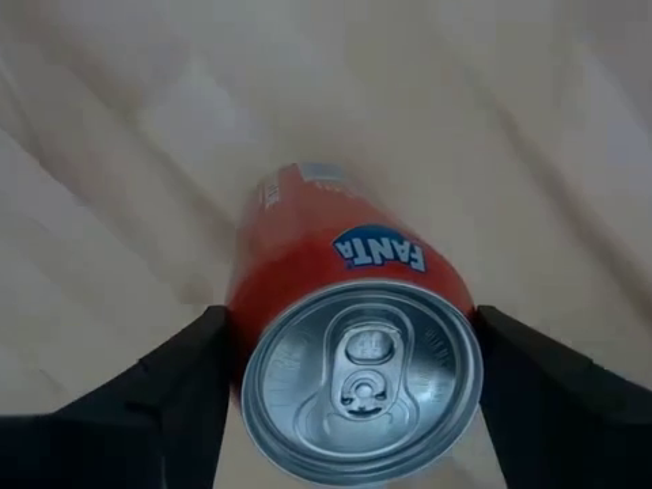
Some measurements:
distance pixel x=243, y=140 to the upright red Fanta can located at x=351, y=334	0.151 m.
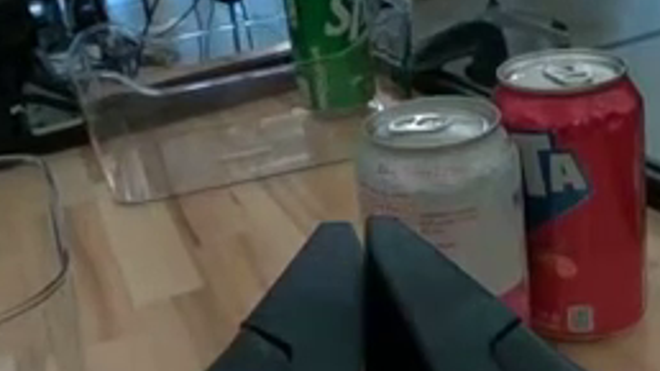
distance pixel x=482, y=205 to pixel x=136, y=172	0.384 m.
